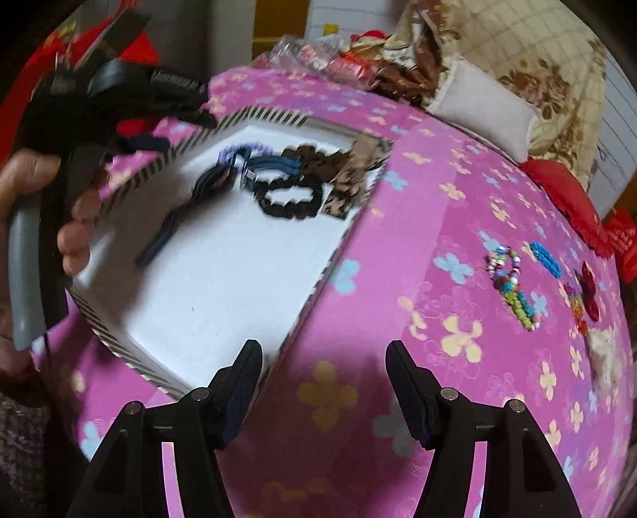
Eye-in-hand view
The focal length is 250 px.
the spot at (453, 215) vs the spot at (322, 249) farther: the spot at (453, 215)
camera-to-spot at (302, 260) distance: 19.0cm
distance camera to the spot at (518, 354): 16.9cm
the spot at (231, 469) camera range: 10.7cm
